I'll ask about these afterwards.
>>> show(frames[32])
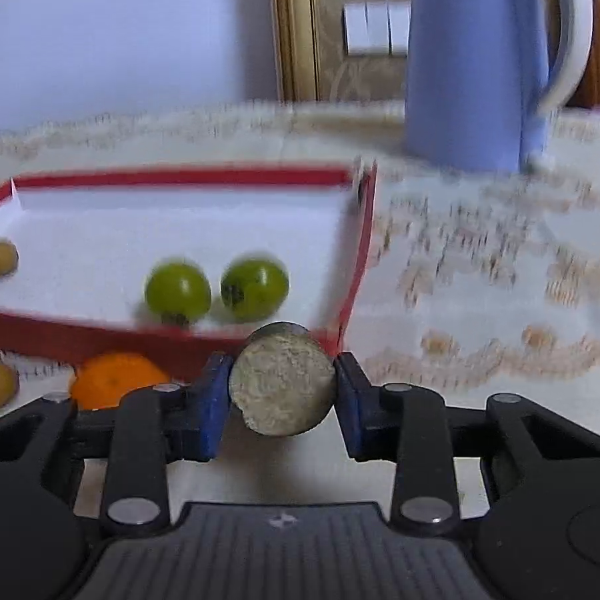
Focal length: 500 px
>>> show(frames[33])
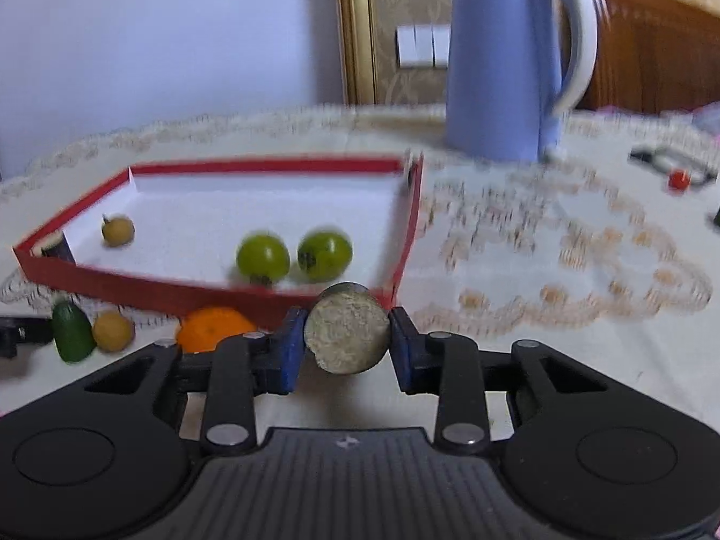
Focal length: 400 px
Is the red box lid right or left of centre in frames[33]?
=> Left.
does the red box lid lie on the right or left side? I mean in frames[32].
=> Left.
